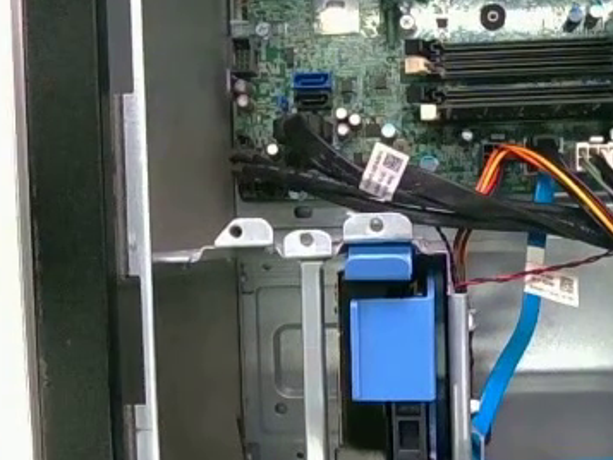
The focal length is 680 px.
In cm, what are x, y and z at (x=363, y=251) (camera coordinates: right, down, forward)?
(1.5, 0.5, 17.2)

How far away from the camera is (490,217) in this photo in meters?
0.244

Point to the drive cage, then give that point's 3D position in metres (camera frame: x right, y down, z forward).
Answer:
(309, 345), at (0.001, 0.030, 0.179)

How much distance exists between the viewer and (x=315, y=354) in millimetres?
178

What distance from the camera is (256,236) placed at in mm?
177

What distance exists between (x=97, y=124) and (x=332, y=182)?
0.110 m

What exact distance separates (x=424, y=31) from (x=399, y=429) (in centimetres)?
19.8

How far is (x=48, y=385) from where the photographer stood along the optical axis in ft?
0.558

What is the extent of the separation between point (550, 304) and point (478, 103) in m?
0.104

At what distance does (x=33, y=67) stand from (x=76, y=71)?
0.035 ft

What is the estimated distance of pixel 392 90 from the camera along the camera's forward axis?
12.23 inches

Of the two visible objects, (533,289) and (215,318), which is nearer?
(533,289)

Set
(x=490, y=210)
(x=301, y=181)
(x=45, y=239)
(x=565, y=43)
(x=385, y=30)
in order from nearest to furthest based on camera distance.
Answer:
(x=45, y=239) < (x=490, y=210) < (x=301, y=181) < (x=565, y=43) < (x=385, y=30)

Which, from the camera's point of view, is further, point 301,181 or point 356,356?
point 301,181

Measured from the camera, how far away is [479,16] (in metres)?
0.303

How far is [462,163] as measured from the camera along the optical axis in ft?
1.000

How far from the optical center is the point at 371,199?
0.840 ft

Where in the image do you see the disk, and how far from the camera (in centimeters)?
(395, 345), 17.1 centimeters

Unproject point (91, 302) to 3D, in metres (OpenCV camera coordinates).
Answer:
(-0.051, 0.017, 0.168)
